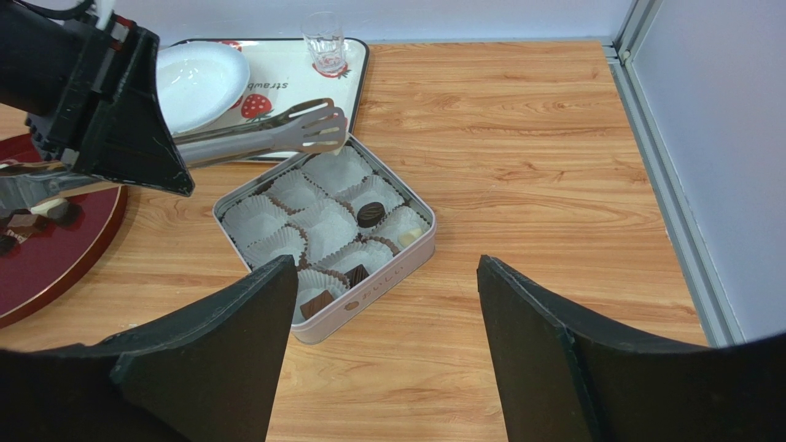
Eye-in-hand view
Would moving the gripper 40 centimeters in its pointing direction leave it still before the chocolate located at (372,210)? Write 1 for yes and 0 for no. 0
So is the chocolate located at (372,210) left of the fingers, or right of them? Left.
